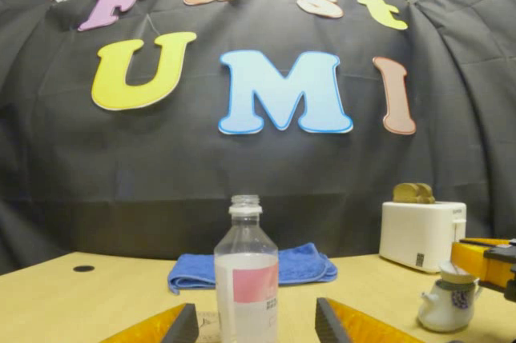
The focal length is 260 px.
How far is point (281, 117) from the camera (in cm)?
67.1
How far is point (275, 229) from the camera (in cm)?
67.5
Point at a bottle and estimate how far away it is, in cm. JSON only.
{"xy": [244, 252], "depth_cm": 22.2}
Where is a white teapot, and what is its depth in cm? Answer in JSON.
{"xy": [447, 306], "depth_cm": 22.1}
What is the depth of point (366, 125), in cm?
69.5
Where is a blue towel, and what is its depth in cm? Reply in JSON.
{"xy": [304, 266], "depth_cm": 52.7}
